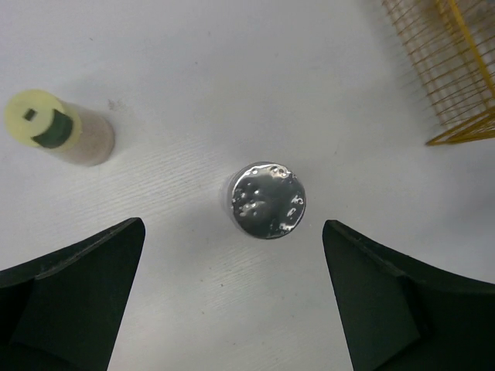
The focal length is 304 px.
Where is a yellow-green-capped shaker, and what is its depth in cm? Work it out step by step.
Position in the image: (58, 127)
Edge pixels: (49, 153), (68, 103)
Apparent size = √((68 - 49)² + (153 - 103)²) = 53 px
Real size ≈ 4.5 cm
Depth = focal length · real size / apparent size = 304 · 4.5 / 53 = 25.8 cm
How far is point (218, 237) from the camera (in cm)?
35.9
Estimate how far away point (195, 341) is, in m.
0.355
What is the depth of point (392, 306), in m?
0.080
